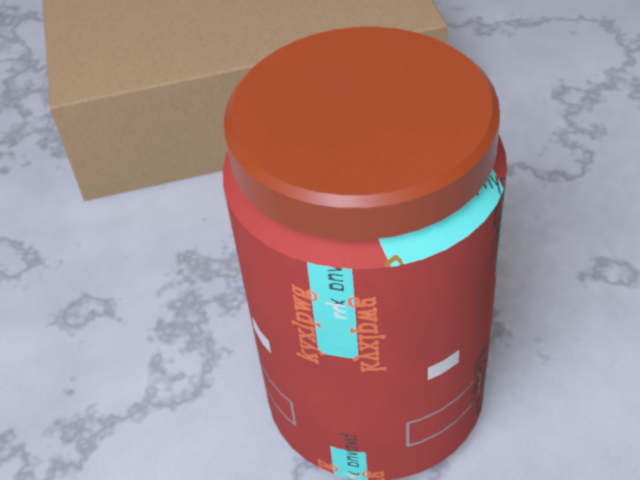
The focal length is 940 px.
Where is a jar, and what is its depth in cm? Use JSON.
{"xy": [368, 243], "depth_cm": 22.5}
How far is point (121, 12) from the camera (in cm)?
41.2
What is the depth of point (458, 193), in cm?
22.2
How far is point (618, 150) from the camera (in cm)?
40.7
